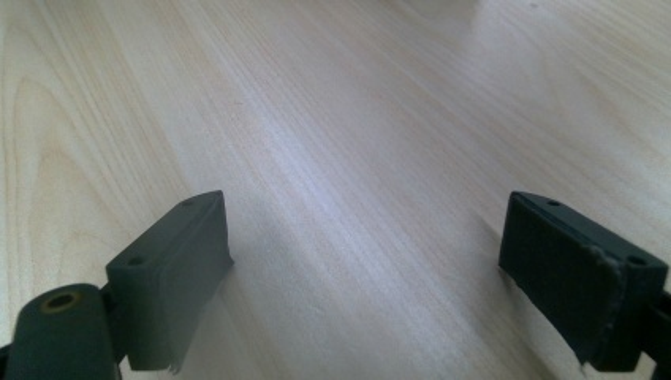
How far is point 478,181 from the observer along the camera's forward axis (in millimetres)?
116

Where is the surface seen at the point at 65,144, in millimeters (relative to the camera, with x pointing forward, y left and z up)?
(122, 96, 16)

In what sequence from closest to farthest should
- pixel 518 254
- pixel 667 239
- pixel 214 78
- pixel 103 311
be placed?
1. pixel 103 311
2. pixel 518 254
3. pixel 667 239
4. pixel 214 78

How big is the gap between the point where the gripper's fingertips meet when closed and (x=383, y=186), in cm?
1.3

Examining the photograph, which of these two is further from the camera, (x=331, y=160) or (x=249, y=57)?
(x=249, y=57)

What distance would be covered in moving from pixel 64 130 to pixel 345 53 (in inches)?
4.42

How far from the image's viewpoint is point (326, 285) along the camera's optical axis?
0.10m

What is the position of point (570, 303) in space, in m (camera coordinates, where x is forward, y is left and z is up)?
(0.068, -0.048, -0.023)

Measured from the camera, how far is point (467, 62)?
0.14 meters

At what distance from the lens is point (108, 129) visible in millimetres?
126

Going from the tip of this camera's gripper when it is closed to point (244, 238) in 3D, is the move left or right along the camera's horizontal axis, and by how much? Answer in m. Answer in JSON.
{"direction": "left", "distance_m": 0.037}

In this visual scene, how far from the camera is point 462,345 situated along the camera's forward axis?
3.66 inches

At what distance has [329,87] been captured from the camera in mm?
136

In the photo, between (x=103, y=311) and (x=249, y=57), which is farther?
(x=249, y=57)

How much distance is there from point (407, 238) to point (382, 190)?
18mm

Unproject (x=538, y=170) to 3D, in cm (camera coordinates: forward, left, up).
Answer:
(11.9, -7.1, 0.7)

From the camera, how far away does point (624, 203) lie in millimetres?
113

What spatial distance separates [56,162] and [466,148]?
14.4 centimetres

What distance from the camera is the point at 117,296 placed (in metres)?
0.06

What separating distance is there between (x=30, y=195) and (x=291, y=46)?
0.11 m

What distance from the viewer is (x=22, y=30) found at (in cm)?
15.0

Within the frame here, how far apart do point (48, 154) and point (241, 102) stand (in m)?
0.07

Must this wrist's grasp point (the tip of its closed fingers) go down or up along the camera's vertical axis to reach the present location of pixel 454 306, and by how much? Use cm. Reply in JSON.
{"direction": "down", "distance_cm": 2.5}

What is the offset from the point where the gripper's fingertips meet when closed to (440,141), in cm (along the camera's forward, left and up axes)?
(1.2, -2.9, 2.6)

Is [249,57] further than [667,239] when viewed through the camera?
Yes

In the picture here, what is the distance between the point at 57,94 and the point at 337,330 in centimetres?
13.9

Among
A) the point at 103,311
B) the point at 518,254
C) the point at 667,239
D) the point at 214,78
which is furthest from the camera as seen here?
the point at 214,78
